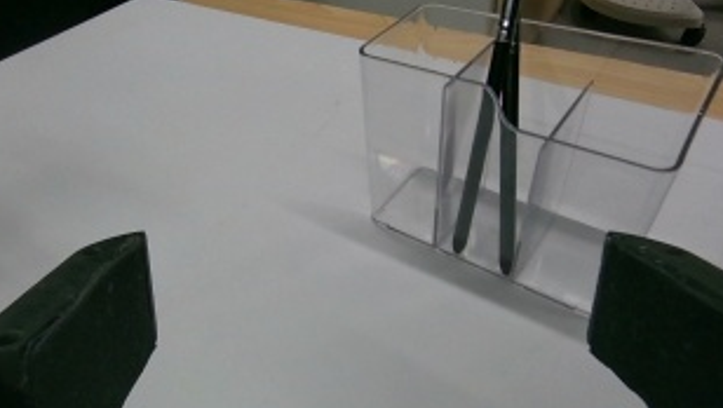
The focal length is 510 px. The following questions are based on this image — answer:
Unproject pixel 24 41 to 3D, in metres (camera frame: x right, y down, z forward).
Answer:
(-0.776, -0.377, 1.129)

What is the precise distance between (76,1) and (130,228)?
1178mm

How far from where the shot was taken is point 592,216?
0.202m

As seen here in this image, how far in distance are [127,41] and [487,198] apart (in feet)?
1.418

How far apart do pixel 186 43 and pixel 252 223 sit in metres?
0.279

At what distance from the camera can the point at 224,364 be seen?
225mm

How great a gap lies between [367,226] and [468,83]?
4.44 inches

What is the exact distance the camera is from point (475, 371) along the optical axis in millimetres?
217

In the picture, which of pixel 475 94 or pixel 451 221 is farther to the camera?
pixel 451 221

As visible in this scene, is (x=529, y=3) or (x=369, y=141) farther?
(x=529, y=3)

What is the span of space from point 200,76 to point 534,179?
32.4 cm

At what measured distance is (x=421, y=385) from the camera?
21.4 centimetres

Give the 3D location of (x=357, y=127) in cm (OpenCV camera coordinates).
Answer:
(-0.3, -5.3, 35.9)

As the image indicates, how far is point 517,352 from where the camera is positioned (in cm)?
22.3

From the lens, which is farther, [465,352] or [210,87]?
[210,87]

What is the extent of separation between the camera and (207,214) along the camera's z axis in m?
0.302

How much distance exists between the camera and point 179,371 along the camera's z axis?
22.3cm

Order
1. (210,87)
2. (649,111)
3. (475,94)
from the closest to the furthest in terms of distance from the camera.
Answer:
(475,94) < (649,111) < (210,87)

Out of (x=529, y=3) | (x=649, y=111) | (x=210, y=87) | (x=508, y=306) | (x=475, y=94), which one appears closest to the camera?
(x=475, y=94)

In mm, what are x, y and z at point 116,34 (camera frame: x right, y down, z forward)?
(-256, -177, 519)

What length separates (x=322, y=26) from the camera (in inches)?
21.15

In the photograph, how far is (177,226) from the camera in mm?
296

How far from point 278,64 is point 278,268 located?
0.235 meters
